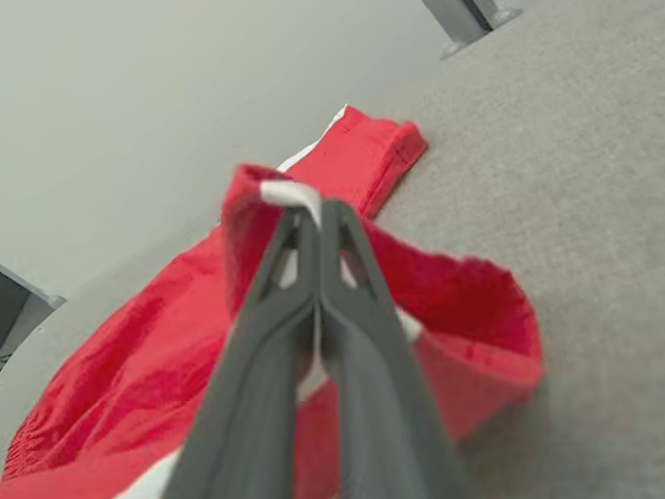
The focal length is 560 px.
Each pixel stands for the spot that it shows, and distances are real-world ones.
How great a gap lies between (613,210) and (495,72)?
0.145 meters

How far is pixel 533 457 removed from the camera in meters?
0.167

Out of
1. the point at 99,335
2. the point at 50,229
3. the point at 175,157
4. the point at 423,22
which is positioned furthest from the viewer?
the point at 50,229

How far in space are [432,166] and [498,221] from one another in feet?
0.219

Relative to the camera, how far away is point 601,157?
0.213 m

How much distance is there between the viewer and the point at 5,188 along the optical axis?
36.33 inches

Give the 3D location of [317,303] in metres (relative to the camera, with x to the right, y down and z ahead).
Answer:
(-0.002, 0.008, 0.083)

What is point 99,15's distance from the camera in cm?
67.5

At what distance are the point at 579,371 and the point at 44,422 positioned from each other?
304mm

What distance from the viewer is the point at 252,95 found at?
0.729 m

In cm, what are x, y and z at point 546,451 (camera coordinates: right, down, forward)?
(6.1, 5.7, 16.5)

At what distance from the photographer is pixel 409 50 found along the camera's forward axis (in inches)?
25.81

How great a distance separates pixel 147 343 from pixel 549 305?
244 millimetres

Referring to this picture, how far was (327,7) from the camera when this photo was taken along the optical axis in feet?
2.075

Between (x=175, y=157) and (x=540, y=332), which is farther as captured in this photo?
(x=175, y=157)

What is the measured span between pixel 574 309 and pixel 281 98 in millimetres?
605

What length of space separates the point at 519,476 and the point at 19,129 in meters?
0.885

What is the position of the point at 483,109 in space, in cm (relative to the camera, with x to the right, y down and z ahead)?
(8.1, -7.5, 29.2)

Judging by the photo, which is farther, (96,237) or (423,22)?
(96,237)

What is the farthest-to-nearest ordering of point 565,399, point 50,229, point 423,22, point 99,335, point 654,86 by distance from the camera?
point 50,229 > point 423,22 > point 99,335 > point 654,86 > point 565,399

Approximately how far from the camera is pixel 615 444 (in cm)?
15.4

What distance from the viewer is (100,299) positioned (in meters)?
0.541
